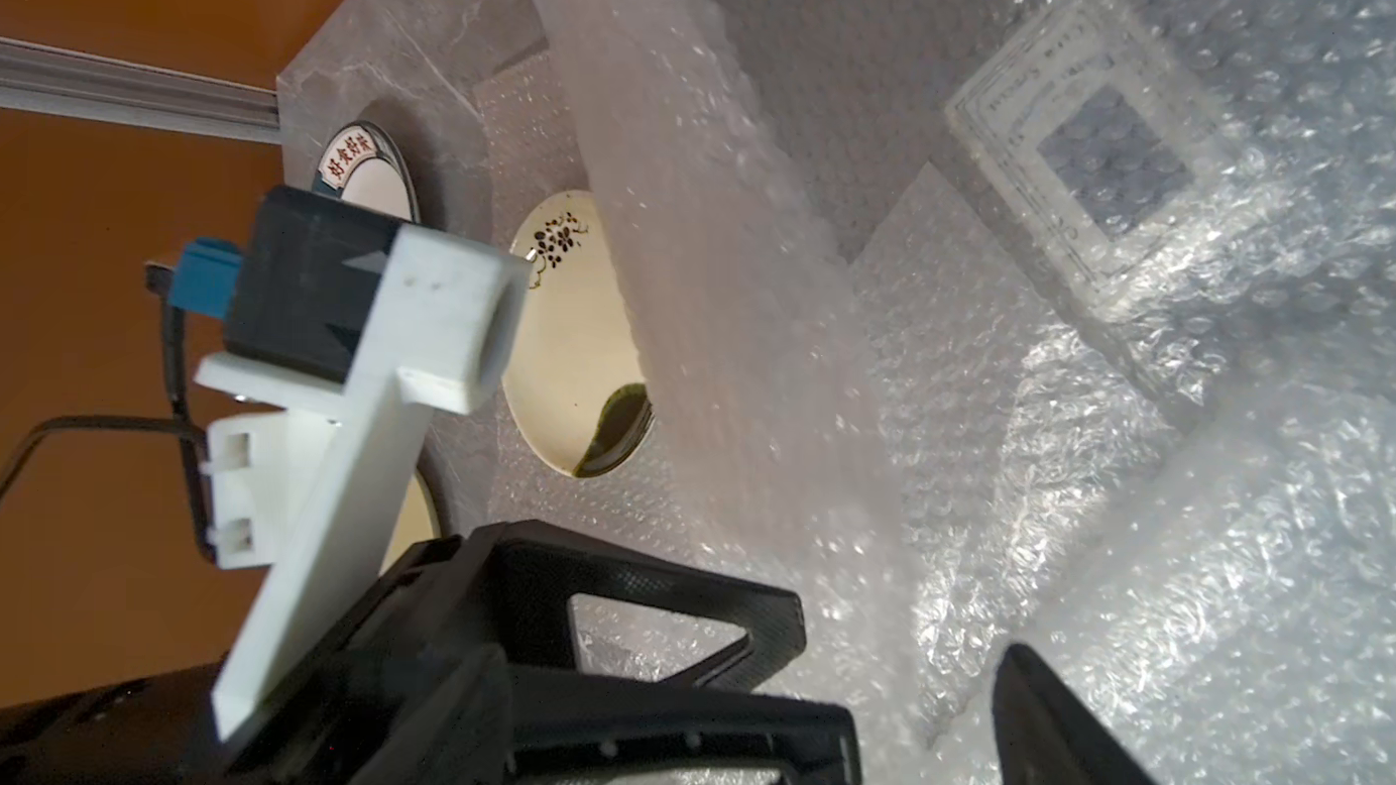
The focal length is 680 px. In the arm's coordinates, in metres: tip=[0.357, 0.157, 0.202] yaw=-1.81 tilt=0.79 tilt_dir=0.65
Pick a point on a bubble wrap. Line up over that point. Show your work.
Bubble wrap: at (1299, 469)
Where the gripper would land: (1080, 457)
Error right in the image ≈ 0.061 m
Error up in the image ≈ 0.006 m
Image right, in the arm's axes = (cos(yaw), sin(yaw)) = (cos(-1.81), sin(-1.81)) = (-0.237, -0.972)
Image up, in the arm's axes = (-sin(yaw), cos(yaw)) = (0.972, -0.237)
Move = error right · image right + error up · image up = 0.061 · (-0.237, -0.972) + 0.006 · (0.972, -0.237) = (-0.009, -0.061) m
Target = tip + move = (0.357, 0.157) + (-0.009, -0.061) = (0.348, 0.096) m
Distance to move = √((-0.009)² + (-0.061)²) = 0.062 m
Lined up before the move (within 0.02 m)? 0.062 ≥ 0.02, so no
